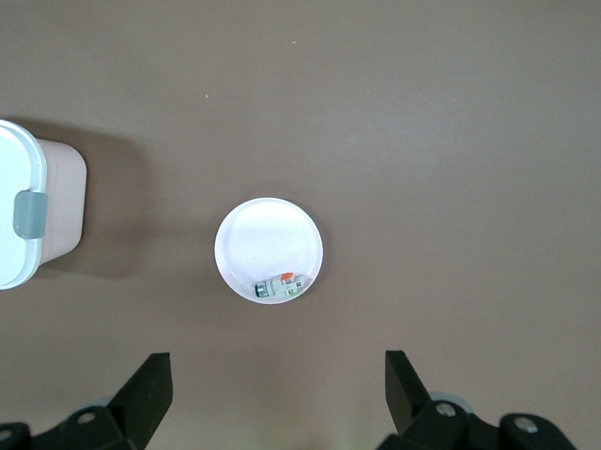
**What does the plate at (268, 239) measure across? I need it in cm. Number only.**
18.3

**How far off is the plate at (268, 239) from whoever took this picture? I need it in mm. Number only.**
627

